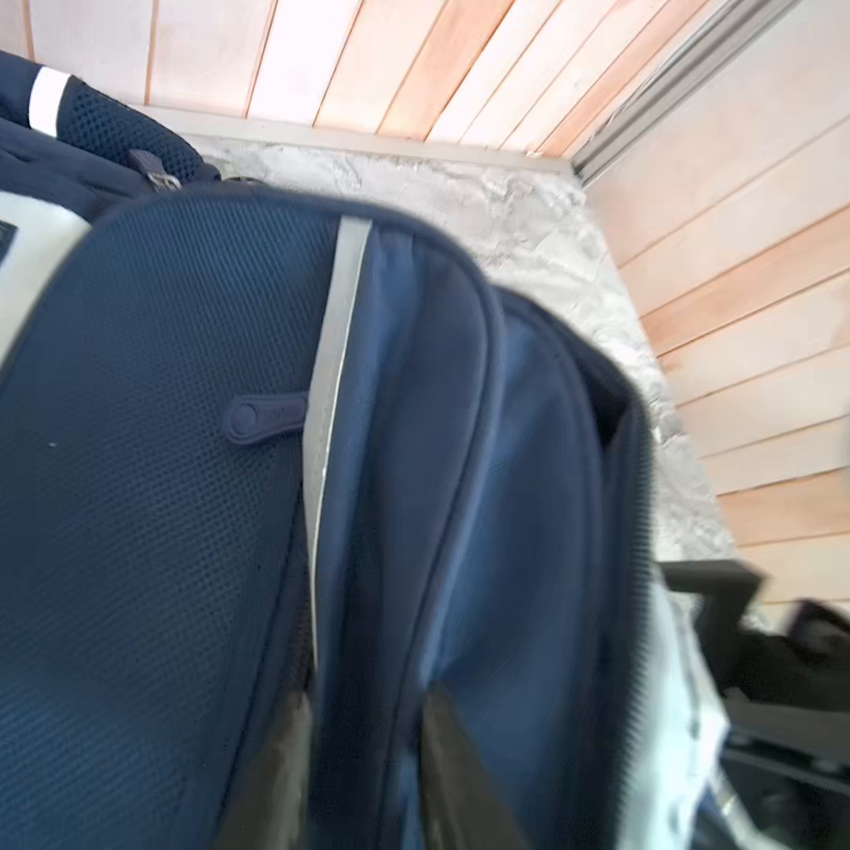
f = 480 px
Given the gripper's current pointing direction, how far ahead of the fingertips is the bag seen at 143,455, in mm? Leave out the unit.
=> 57
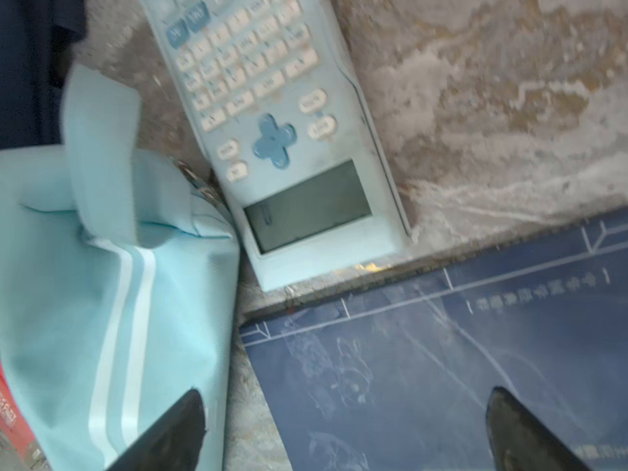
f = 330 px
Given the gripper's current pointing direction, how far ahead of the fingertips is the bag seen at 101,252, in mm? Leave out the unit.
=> 67
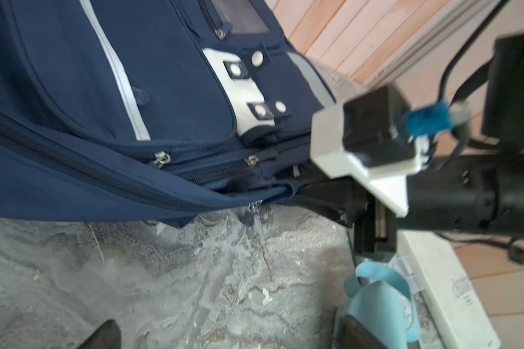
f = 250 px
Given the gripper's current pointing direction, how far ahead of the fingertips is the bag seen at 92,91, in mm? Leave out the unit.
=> 102
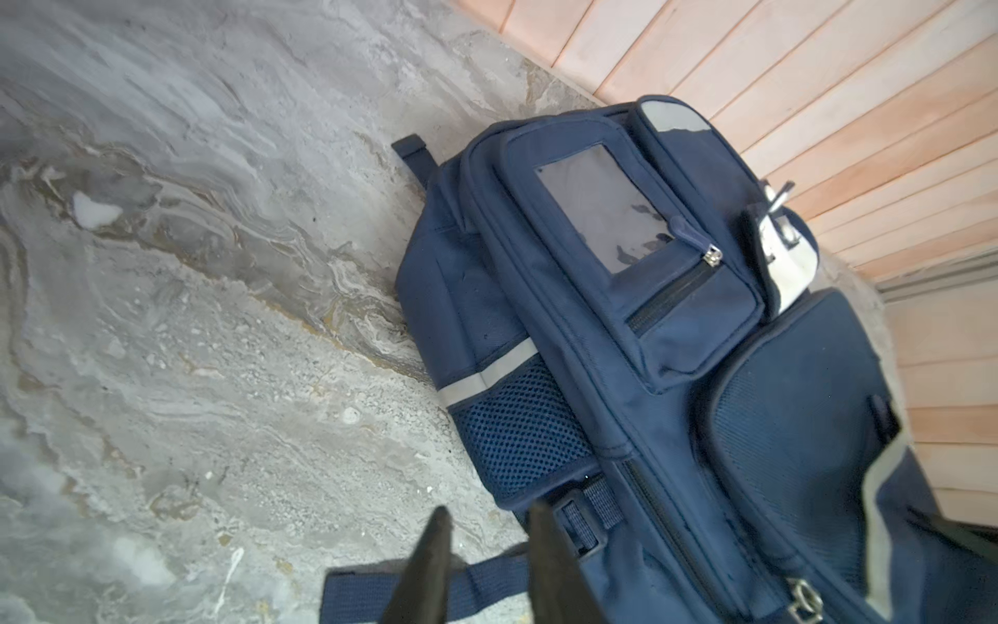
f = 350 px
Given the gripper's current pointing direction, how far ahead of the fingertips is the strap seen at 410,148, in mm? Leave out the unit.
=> 262
